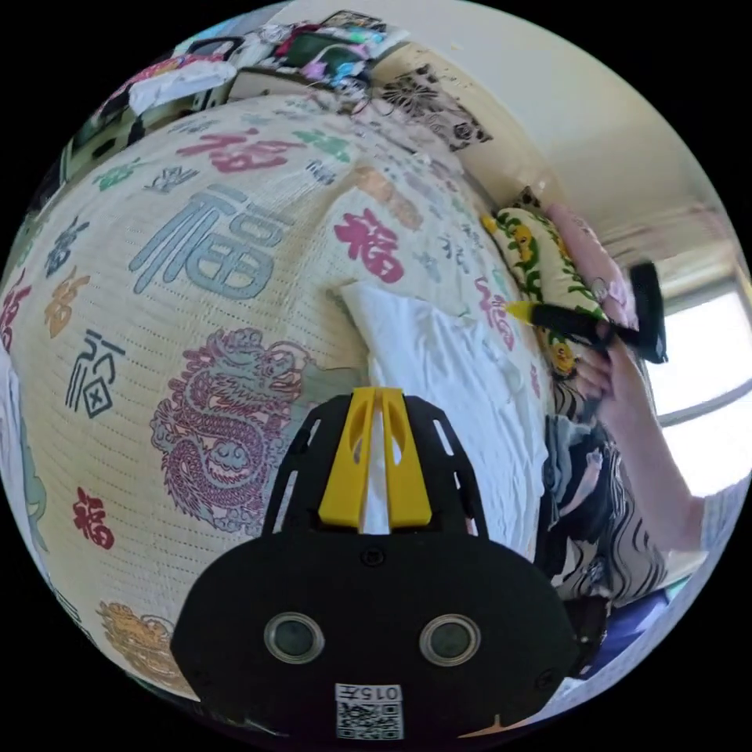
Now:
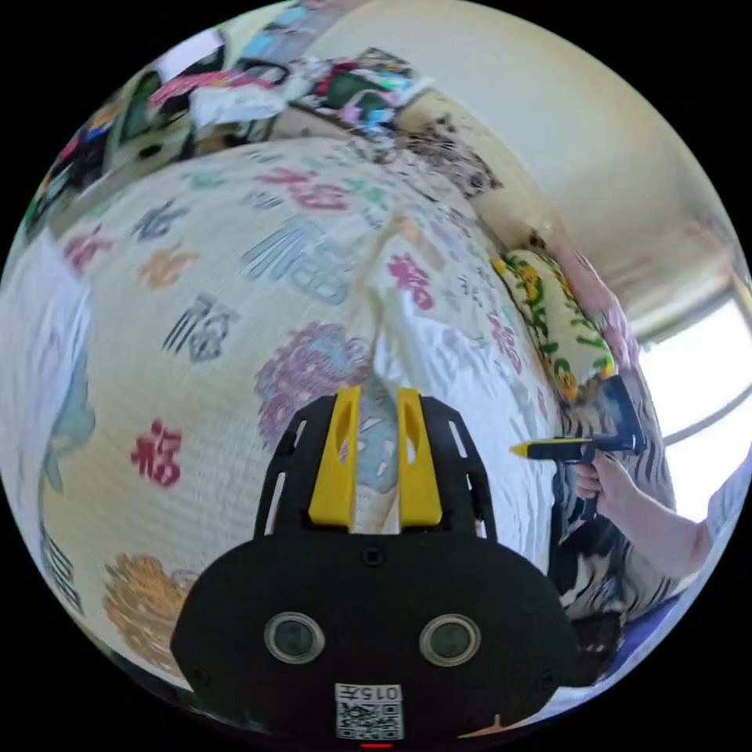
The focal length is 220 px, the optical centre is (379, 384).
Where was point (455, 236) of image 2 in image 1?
[437, 189]
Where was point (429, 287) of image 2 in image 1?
[398, 252]
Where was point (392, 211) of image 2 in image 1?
[353, 162]
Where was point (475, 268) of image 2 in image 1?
[461, 226]
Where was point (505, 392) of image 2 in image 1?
[494, 379]
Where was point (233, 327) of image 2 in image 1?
[119, 366]
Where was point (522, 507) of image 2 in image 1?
[507, 508]
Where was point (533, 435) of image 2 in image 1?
[525, 421]
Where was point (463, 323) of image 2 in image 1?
[443, 296]
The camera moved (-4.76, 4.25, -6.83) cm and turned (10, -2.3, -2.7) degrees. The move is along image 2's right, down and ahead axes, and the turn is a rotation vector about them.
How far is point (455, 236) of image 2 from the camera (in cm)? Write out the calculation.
Match in image 1: (437, 189)
Lens distortion: too large to triangulate
Depth ≈ 66.3 cm
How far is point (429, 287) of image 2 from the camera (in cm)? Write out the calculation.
Match in image 1: (398, 252)
Lens distortion: too large to triangulate
Depth ≈ 37.8 cm
